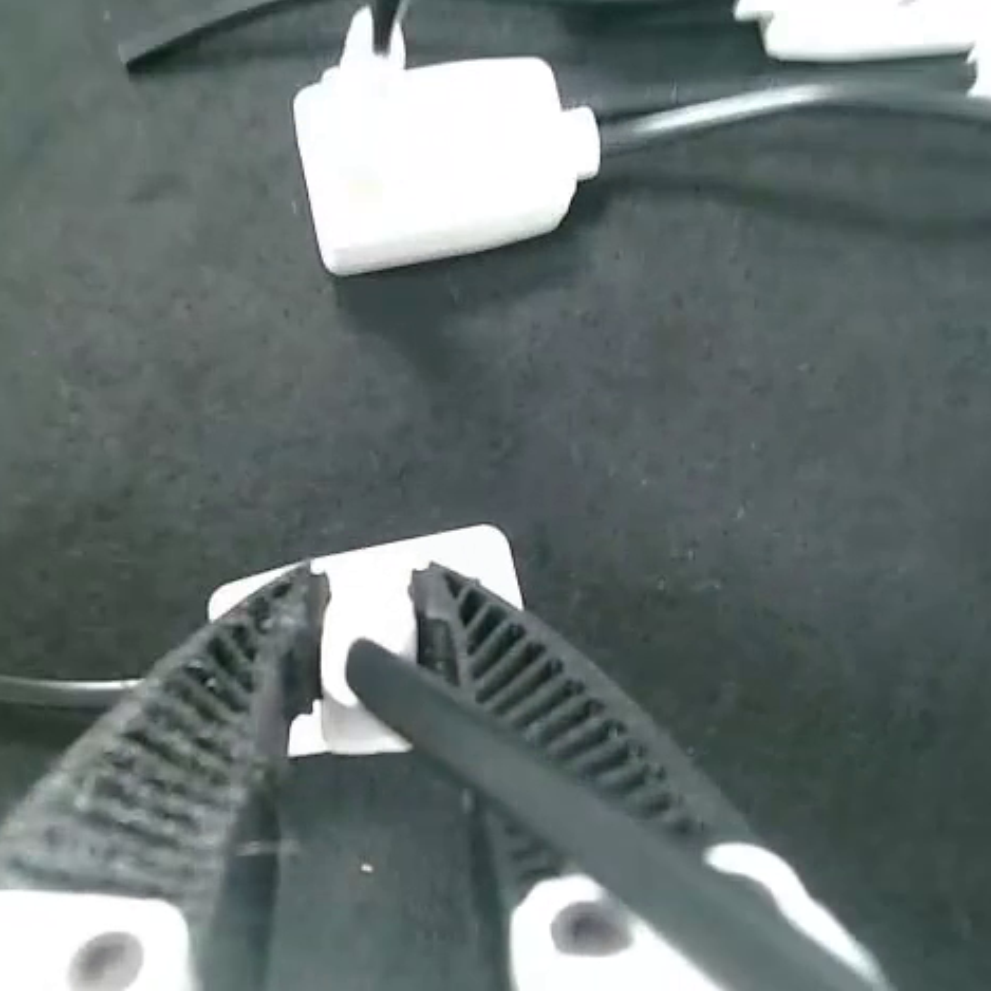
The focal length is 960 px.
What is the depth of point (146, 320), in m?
0.19
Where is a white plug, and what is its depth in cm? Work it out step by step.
Position in the image: (438, 161)
Edges: (300, 154), (561, 104)
Span in the image = √((561 - 300)² + (154 - 104)²) = 266 px
Real span ≈ 4.9 cm
Distance = focal length × real span / span in the image = 960 × 4.9 / 266 = 17.7 cm
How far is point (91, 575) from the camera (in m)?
0.17
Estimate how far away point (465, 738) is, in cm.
9.4
